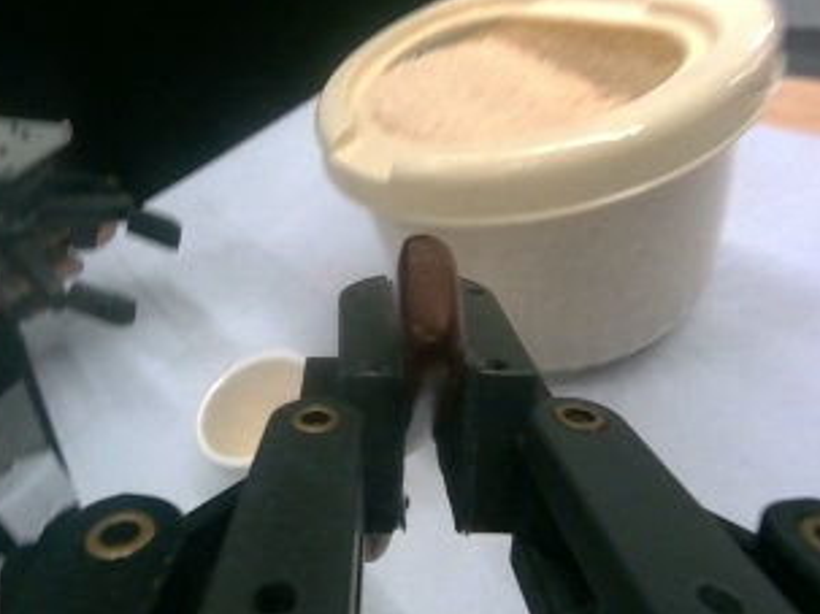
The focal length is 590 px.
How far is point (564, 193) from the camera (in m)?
0.21
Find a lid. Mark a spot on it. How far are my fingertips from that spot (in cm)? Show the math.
Where the fingertips would meet: at (405, 325), depth ~ 11.2 cm
Lid: at (556, 85), depth ~ 29.3 cm
Forward = object depth - fingertip depth = 29.3 - 11.2 = 18.1 cm
Right of the fingertips ~ 9.0 cm
Down from the fingertips ~ -11.0 cm
Total distance = sqrt(forward**2 + right**2 + down**2) = sqrt(18.1**2 + 9.0**2 + (-11.0)**2) = 23.0 cm
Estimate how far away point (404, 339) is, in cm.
8.4
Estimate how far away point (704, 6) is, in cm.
23.7
